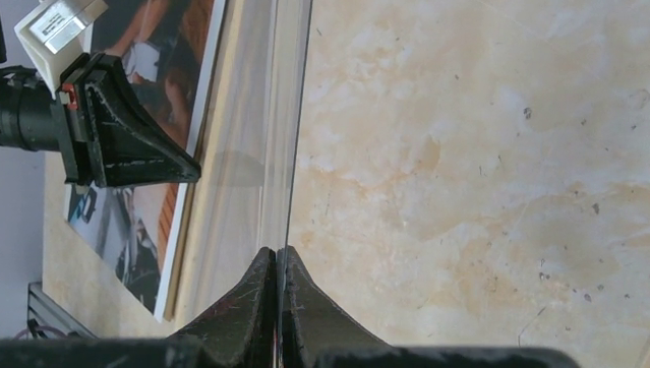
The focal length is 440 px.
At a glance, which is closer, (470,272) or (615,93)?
(615,93)

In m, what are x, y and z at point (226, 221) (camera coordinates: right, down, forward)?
(-0.088, 0.033, 0.386)

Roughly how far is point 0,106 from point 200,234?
19.3 cm

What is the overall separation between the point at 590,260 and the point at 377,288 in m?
0.121

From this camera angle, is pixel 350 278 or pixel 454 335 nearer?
pixel 454 335

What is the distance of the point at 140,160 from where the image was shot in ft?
1.190

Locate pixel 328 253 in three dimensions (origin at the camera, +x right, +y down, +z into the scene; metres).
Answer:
(0.001, 0.050, 0.315)

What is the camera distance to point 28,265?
29.14 inches

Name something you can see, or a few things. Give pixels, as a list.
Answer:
- clear pane [281, 100]

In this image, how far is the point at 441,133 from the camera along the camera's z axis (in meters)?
0.263

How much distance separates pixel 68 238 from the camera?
0.619 m

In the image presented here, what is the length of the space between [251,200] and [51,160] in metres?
0.486

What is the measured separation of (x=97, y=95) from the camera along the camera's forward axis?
321mm

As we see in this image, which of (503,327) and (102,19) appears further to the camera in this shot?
(102,19)

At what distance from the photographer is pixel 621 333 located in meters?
0.208

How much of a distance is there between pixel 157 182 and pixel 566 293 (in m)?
0.309

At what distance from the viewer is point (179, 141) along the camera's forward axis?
1.403 ft

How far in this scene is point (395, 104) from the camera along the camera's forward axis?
0.282 metres
